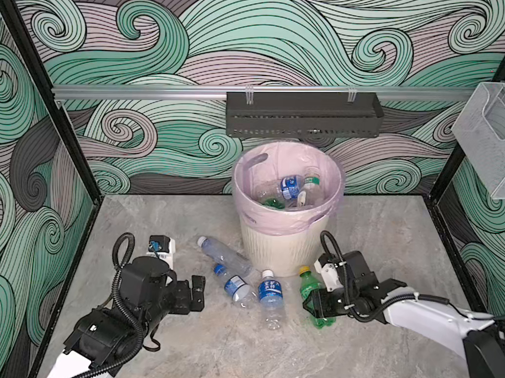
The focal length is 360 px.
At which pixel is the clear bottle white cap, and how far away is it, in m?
(222, 254), 1.025 m
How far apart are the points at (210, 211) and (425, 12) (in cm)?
79.5
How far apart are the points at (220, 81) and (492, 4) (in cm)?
66.3
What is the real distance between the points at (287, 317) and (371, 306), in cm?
32.9
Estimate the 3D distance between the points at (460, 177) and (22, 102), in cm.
127.3
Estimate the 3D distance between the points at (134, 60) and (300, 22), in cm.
43.1
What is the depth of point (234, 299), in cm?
94.1
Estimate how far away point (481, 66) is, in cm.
93.0
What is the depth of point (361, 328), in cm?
93.0
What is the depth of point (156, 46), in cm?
89.2
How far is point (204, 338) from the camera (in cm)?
91.5
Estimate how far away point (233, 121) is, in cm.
89.4
